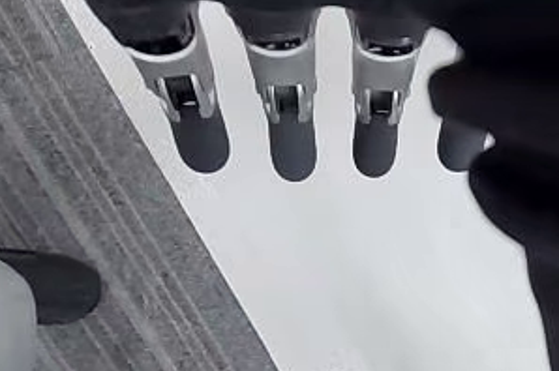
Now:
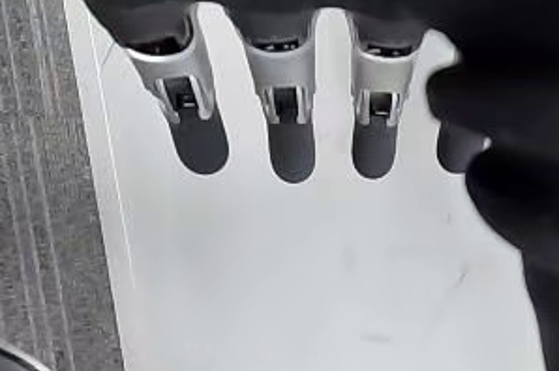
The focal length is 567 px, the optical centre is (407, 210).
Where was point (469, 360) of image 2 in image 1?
out of view
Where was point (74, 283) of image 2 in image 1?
[150, 210]
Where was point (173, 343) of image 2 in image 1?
[271, 237]
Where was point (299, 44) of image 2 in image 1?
on the gripper
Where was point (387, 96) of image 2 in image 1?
on the gripper
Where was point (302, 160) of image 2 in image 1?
on the gripper
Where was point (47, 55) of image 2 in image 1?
out of view
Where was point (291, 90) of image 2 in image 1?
on the gripper
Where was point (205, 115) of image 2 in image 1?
on the gripper
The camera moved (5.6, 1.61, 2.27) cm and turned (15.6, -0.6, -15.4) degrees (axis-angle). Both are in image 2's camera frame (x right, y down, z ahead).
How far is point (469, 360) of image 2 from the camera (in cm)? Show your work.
In image 1: out of view, so can't triangulate
Estimated depth ≈ 21.2 cm
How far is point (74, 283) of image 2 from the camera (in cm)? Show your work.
In image 1: (150, 210)
Lens distortion: small
With the camera's turn undone = (150, 210) rotated by (-15.6, 0.6, 15.4) degrees = (140, 296)
Parallax in x = 140 − 74 = 66 px
Pixels from centre = 140 − 407 = -267 px
Depth = (focal length × move right − pixels from centre × move ahead) ÷ parallax = (567 × 5.6 − (-267) × 2.27) ÷ 66 = (3175.2 − (-606.09)) ÷ 66 = 3781.29 ÷ 66 = 57.3 cm
